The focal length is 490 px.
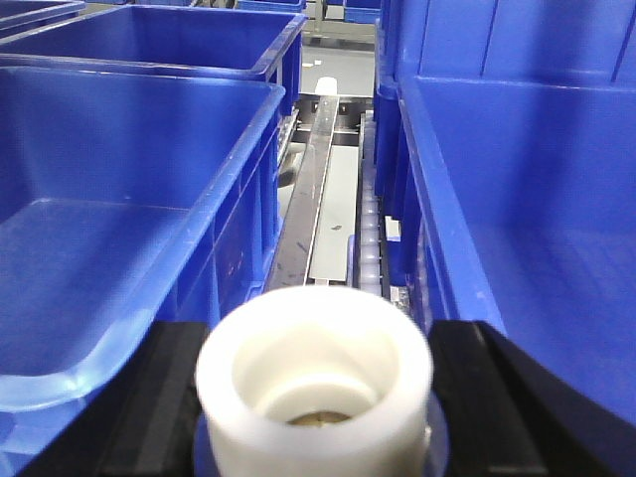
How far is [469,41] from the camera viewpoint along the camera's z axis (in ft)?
1.759

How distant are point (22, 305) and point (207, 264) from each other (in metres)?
0.277

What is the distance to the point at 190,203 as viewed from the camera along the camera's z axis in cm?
61.4

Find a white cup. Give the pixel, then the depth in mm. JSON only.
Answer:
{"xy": [313, 388], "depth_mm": 107}

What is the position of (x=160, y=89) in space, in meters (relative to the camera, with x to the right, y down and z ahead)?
(-0.171, -0.146, 0.548)

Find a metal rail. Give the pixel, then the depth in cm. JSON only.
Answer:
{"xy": [318, 190], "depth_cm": 65.5}

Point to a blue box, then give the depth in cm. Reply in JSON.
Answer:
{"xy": [536, 190], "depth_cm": 57.5}

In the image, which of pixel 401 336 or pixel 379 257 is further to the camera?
pixel 379 257

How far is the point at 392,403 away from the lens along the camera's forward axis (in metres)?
0.085

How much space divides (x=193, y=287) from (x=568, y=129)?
459mm

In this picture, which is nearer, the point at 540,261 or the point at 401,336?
the point at 401,336

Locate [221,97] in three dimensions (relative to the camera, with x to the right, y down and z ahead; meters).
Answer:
(-0.104, -0.137, 0.547)

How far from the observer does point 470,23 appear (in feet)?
1.731

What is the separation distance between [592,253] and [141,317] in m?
0.513

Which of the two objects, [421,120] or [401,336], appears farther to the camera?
[421,120]

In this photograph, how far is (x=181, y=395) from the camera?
0.287 ft

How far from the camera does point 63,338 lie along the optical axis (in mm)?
434

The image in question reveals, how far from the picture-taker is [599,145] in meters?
0.545

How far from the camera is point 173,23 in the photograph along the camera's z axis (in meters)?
0.972

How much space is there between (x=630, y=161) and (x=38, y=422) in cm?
59.8
